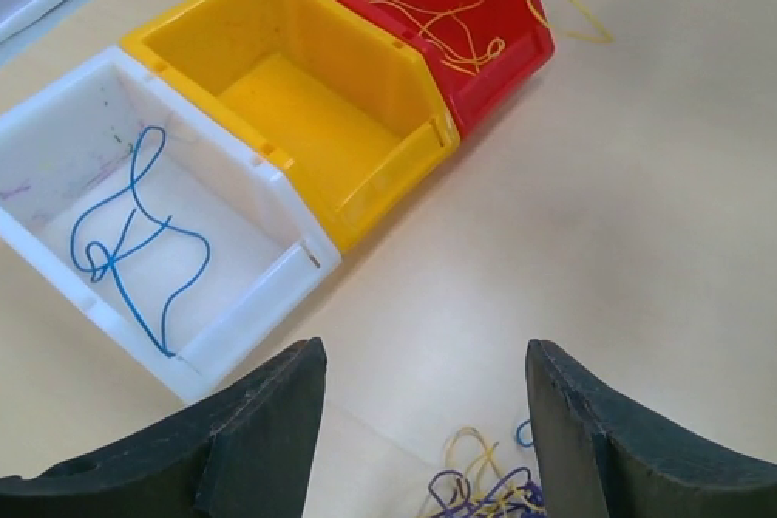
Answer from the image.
What's the straight-line gap from fingertip to the white bin at (x=30, y=173), in cm?
Answer:
around 32.1 cm
Find: distance between gripper tips and the yellow bin at (x=331, y=98). I need it in cm.
Answer:
around 34.7 cm
